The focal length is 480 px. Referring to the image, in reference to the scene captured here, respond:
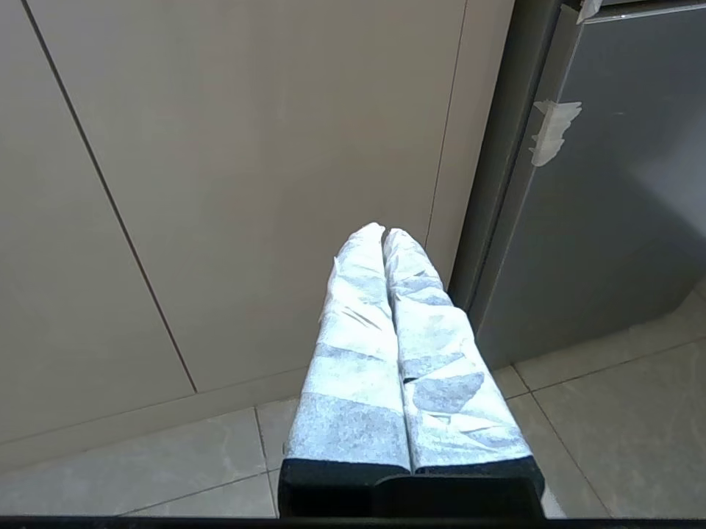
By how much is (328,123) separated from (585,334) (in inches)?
33.89

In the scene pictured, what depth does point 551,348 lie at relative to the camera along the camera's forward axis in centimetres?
113.5

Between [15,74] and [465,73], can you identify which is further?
[465,73]

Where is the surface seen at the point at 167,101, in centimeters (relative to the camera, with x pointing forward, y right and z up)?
(49.5, -19.4, 17.0)

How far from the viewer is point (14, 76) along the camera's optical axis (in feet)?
1.413

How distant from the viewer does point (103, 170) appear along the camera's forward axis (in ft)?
1.718

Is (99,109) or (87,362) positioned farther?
(87,362)

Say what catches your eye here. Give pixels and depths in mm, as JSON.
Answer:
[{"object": "grey fridge", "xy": [641, 184], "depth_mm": 740}, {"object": "beige cabinet", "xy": [222, 184], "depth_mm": 590}]

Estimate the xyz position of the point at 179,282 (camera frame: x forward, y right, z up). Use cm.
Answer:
(67.9, -24.8, -2.5)

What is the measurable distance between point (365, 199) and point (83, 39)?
0.373 meters

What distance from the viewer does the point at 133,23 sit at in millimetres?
436

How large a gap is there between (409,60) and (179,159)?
28.5 centimetres

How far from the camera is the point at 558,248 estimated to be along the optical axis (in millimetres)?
807

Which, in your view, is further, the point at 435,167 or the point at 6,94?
the point at 435,167

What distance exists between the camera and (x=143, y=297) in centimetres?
67.3

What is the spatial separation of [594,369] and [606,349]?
76 millimetres

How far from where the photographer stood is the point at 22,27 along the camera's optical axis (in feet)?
1.337

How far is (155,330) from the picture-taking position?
0.729m
